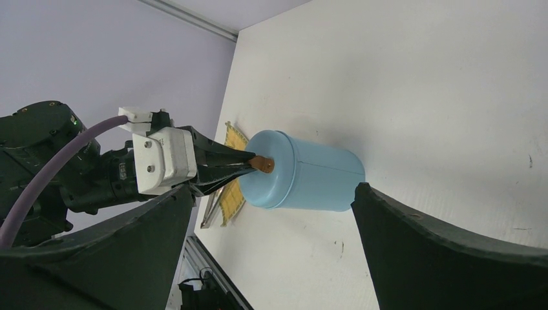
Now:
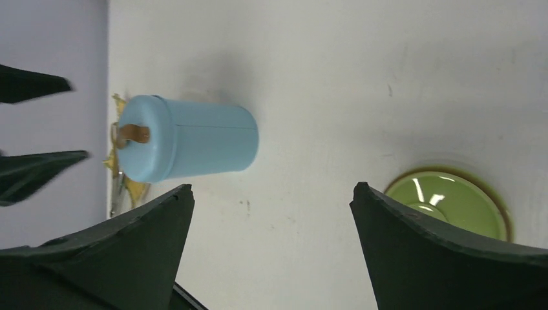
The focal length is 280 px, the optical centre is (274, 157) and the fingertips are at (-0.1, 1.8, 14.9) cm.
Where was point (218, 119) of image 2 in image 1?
[332, 161]
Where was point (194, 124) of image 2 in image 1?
[311, 163]
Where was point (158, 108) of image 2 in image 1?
[284, 144]
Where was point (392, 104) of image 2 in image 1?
[532, 174]
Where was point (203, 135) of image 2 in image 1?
[317, 173]
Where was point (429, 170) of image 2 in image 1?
out of view
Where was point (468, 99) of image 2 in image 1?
out of view
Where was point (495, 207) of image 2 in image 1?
out of view
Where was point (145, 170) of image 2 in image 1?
[263, 196]
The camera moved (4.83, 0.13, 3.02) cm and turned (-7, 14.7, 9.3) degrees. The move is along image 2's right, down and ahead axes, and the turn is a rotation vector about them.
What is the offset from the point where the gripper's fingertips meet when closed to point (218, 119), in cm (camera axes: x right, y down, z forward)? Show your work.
In image 1: (332, 161)
Lens distortion: small
Without the rotation = (332, 161) rotated by (7, -14.7, -9.3) degrees = (257, 123)
Disparity in x = 257 − 218 = 39 px
Pixels from centre = 257 − 274 = -17 px
Depth = (focal length × move right − pixels from centre × move ahead) / disparity = (280 × 4.83 − (-17) × 3.02) / 39 = (1352.4 − (-51.34)) / 39 = 1403.74 / 39 = 36.0 cm
Right of the camera = (x − centre x) × depth / focal length = (218 − 274) × 36.0 / 280 = -7.2 cm
Down from the camera = (y − centre y) × depth / focal length = (119 − 157) × 36.0 / 280 = -4.9 cm
From the fingertips = (right, down, depth) − fingertips = (-7.2, -4.9, 36.0) − (-0.1, 1.8, 14.9) = (-7.1, -6.7, 21.1) cm
If I closed now, would that point be between the fingertips? no
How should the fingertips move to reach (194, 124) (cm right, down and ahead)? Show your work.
In image 1: (311, 163)
Lens distortion: small
Without the rotation = (311, 163) rotated by (7, -14.7, -9.3) degrees = (237, 128)
Disparity in x = 237 − 194 = 43 px
Pixels from centre = 237 − 274 = -37 px
Depth = (focal length × move right − pixels from centre × move ahead) / disparity = (280 × 4.83 − (-37) × 3.02) / 43 = (1352.4 − (-111.74)) / 43 = 1464.14 / 43 = 34.0 cm
Right of the camera = (x − centre x) × depth / focal length = (194 − 274) × 34.0 / 280 = -9.7 cm
Down from the camera = (y − centre y) × depth / focal length = (124 − 157) × 34.0 / 280 = -4.0 cm
From the fingertips = (right, down, depth) − fingertips = (-9.7, -4.0, 34.0) − (-0.1, 1.8, 14.9) = (-9.6, -5.8, 19.1) cm
If I closed now, would that point be between the fingertips? no
